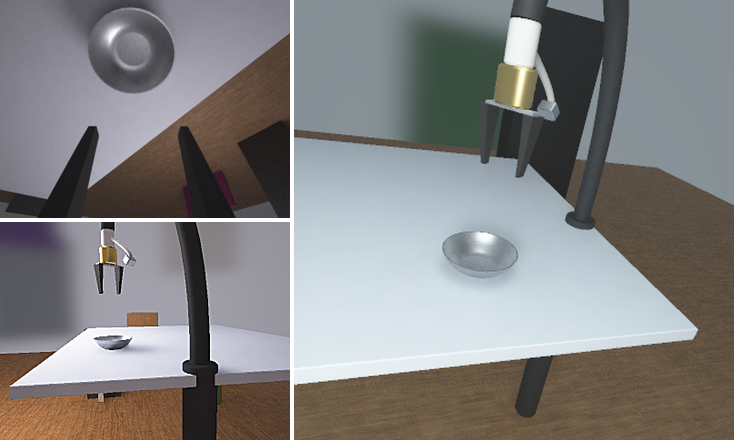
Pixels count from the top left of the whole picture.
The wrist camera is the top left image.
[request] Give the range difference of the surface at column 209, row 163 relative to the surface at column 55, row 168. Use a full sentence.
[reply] The range offset of the surface at column 209, row 163 beyond the surface at column 55, row 168 is 169.8 centimetres.
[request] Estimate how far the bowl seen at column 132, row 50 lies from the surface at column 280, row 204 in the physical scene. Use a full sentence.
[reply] The distance of the surface at column 280, row 204 from the bowl seen at column 132, row 50 is about 195.2 centimetres.
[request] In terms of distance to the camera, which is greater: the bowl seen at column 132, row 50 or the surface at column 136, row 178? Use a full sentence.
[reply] Looking at the bowl seen at column 132, row 50 and the surface at column 136, row 178, the one further back is the surface at column 136, row 178.
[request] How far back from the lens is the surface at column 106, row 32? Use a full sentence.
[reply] The z-distance from the camera to the surface at column 106, row 32 is 27.7 centimetres.
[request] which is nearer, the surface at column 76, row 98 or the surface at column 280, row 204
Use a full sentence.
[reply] From the camera's viewpoint, the closer of the surface at column 76, row 98 and the surface at column 280, row 204 is the surface at column 76, row 98.
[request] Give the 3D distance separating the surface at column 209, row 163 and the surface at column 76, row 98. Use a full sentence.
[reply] The estimated distance from the surface at column 76, row 98 to the surface at column 209, row 163 is 239.3 centimetres.
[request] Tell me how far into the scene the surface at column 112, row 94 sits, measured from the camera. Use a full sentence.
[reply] In camera coordinates, the surface at column 112, row 94 has a depth of 39.0 centimetres.
